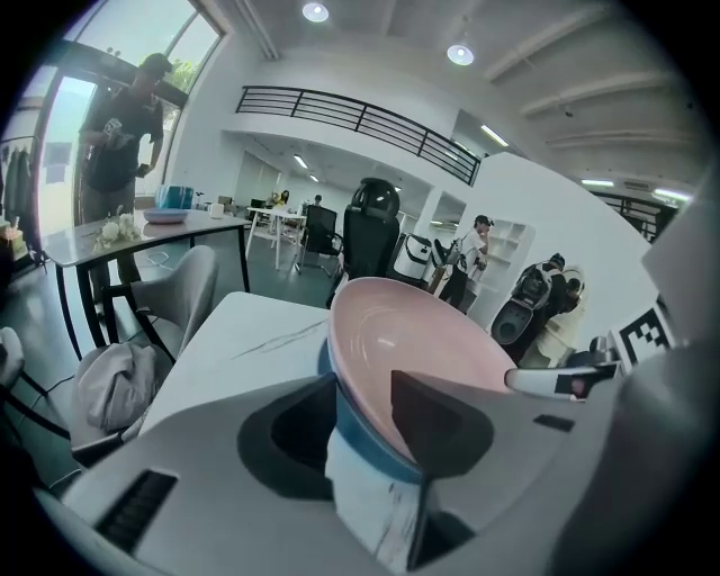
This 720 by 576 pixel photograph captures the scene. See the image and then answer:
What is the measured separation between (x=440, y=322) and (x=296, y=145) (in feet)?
16.83

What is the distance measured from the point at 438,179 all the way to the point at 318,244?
3177 millimetres

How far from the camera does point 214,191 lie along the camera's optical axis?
3166 millimetres

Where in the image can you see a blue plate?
(368, 438)

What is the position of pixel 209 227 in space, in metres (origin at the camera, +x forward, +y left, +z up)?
(0.659, 0.757, 0.311)

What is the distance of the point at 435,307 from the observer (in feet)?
0.63

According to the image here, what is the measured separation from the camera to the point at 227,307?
226 millimetres

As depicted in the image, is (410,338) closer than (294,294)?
Yes

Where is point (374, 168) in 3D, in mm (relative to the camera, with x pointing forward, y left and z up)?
(3907, -353, 3200)

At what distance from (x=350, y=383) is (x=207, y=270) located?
12.88 inches

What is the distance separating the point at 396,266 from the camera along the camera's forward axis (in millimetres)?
3436

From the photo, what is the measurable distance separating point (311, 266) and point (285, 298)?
4.007ft

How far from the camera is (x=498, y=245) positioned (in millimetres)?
2255

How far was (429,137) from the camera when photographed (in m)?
2.99

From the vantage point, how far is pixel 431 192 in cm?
343.2

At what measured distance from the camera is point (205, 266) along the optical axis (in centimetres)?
25.7

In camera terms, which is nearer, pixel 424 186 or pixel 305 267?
pixel 305 267

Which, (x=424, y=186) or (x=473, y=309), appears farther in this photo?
(x=424, y=186)
